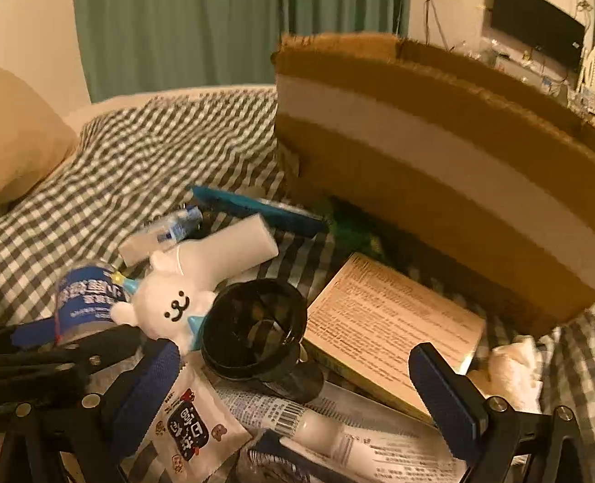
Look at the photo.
Tell me the distance from the viewpoint to the small snack packet near <193, 435>.
[a] 0.248 m [b] 0.118 m

b

Distance of the spot at <337, 354> from the lens?
[a] 0.146 m [b] 0.574 m [c] 0.364 m [d] 0.231 m

a

Seen from the camera, which is farther off, the spot at <341, 57> or the spot at <344, 282>?
[a] the spot at <341, 57> [b] the spot at <344, 282>

b

Say the depth of the spot at <353, 196>.
[a] 0.131 m [b] 0.198 m [c] 0.301 m

b

Quick one: depth of the spot at <193, 453>?
[a] 0.058 m [b] 0.112 m

b

